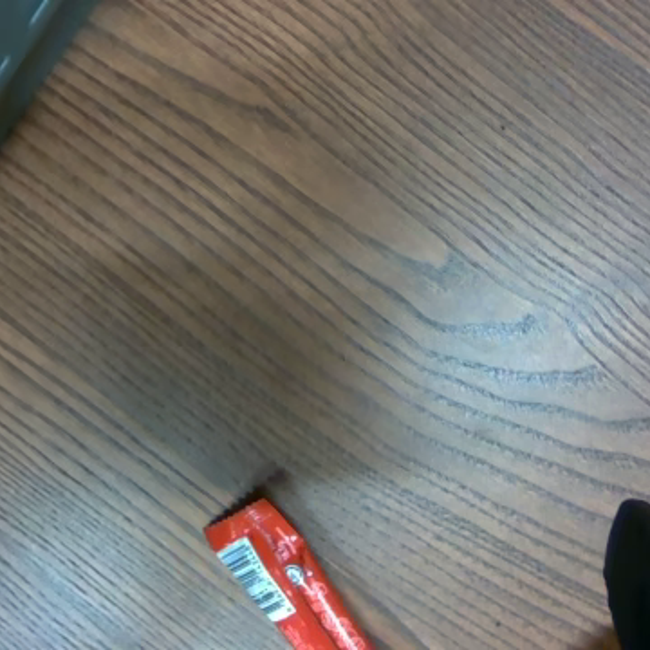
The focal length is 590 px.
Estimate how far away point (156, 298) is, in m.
0.22
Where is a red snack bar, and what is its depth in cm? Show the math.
Location: (255, 540)
Edges: (262, 609), (317, 565)
Size in pixels = √((317 - 262)² + (609 - 565)²) = 70 px
Physical size ≈ 2.7 cm
Depth = focal length · physical size / size in pixels = 590 · 2.7 / 70 = 22.8 cm
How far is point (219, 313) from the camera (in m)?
0.22
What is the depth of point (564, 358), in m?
0.21
